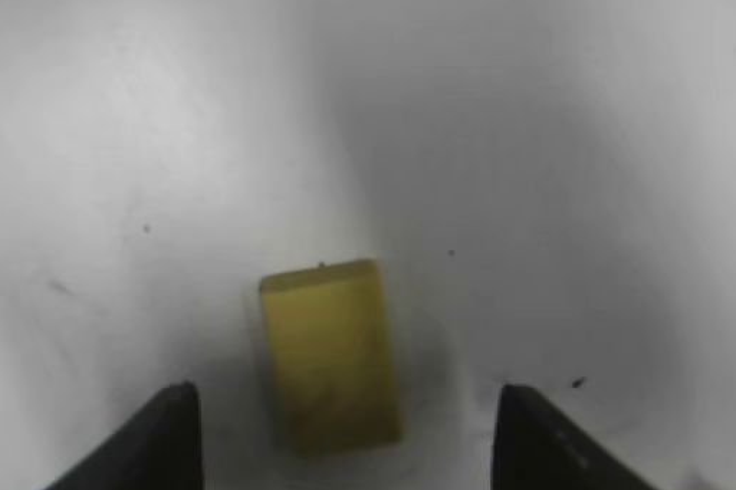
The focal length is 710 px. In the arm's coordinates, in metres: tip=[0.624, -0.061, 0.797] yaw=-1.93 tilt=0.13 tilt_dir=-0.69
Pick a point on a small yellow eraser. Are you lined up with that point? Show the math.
Small yellow eraser: at (328, 354)
Going straight down, the gripper lands at: (339, 392)
Gap right in the image ≈ -0.002 m
Gap up in the image ≈ 0.008 m
Image right, in the arm's axes = (cos(yaw), sin(yaw)) = (cos(-1.93), sin(-1.93)) = (-0.352, -0.936)
Image up, in the arm's axes = (-sin(yaw), cos(yaw)) = (0.936, -0.352)
Move = gap right × image right + gap up × image up = -0.002 × (-0.352, -0.936) + 0.008 × (0.936, -0.352) = (0.008, -0.001) m
Target = tip + move = (0.624, -0.061) + (0.008, -0.001) = (0.632, -0.062) m
Distance to move = √(0.008² + (-0.001)²) = 0.008 m
Lined up (within 0.02 m)? 0.008 < 0.02, so yes
